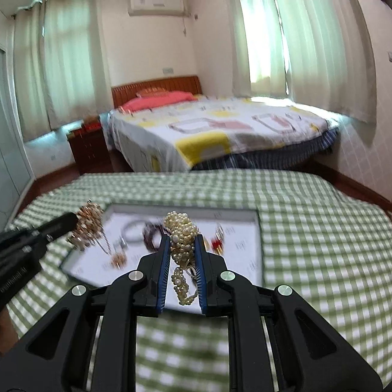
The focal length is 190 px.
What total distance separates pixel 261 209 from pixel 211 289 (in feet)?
1.118

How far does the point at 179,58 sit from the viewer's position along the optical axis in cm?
232.0

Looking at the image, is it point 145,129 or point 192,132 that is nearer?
point 192,132

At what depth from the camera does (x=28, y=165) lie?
1.772m

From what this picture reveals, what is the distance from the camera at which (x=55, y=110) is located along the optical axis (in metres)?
1.653

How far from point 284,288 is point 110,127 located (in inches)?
93.01

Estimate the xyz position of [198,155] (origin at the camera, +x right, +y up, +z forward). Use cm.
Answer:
(1.0, 14.7, 65.9)

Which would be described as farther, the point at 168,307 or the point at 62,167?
the point at 62,167

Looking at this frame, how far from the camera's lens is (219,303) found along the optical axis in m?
0.066

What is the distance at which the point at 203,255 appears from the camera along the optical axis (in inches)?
3.82

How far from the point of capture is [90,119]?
1870 millimetres

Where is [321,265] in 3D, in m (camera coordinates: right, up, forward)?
(0.217, -0.119, 0.249)

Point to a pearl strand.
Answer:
[181,238]

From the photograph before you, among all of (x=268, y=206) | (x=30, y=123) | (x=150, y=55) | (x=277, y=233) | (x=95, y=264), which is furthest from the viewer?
(x=150, y=55)

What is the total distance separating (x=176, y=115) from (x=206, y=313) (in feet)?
4.121

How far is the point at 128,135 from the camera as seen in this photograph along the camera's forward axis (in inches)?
47.63

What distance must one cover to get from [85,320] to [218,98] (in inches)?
97.38

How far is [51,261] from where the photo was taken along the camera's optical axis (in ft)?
0.954
